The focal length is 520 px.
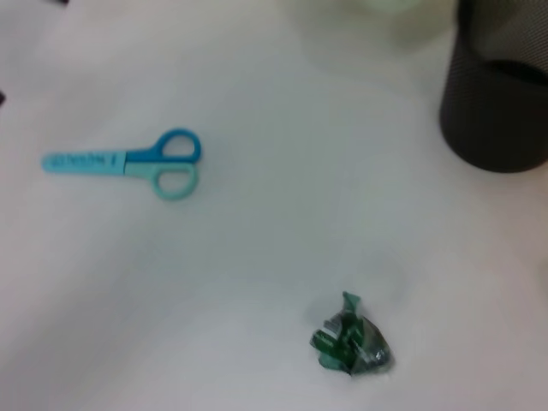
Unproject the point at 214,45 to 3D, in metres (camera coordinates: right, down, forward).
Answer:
(-0.050, -0.122, 0.396)

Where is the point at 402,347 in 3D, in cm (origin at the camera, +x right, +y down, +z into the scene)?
(7.2, 8.2, 30.3)

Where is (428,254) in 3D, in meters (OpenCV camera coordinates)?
(0.091, 0.029, 0.318)

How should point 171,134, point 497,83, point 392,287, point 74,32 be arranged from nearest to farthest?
point 497,83 < point 392,287 < point 171,134 < point 74,32

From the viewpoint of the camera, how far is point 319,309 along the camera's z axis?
12.53 inches

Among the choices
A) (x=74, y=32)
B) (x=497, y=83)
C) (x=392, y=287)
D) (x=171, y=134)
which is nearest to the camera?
(x=497, y=83)

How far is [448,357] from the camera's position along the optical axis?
298 mm

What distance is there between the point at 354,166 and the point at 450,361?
0.437 feet

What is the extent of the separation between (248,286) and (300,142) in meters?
0.105

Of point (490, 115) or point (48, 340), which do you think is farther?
point (48, 340)

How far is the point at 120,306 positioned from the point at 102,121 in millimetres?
142

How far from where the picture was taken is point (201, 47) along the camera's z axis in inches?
15.64

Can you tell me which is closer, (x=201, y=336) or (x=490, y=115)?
(x=490, y=115)

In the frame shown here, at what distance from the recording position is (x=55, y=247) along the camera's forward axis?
36.3 cm

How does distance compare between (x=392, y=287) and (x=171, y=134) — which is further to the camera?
(x=171, y=134)

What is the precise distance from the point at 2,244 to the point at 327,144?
0.239 meters

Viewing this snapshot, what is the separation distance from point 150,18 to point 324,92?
0.159m

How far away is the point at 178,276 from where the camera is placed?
340mm

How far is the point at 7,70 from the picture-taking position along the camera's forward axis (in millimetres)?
423

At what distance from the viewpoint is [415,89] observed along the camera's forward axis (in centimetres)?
35.5

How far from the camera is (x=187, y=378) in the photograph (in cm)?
31.9

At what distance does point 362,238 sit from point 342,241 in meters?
0.013

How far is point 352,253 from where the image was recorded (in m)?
0.326
